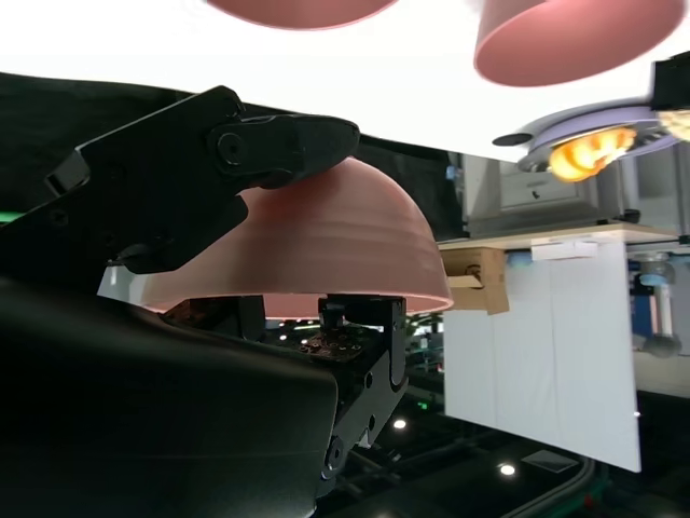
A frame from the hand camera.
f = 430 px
Estimate the camera's range to pixel 314,234. 11.5 centimeters
So how far away from us is pixel 30,166 in this picture? 65.1 centimeters
In the actual world, pixel 353,239 is how far from pixel 314,234? 1.1 centimeters
Pixel 223,250 — depth? 11.4 centimeters
What's the depth to pixel 353,239? 11.7 centimeters
Pixel 57,133 vs pixel 178,222, which is nearer the lens? pixel 178,222
How much distance separates the camera from pixel 506,345? 204.7 centimeters
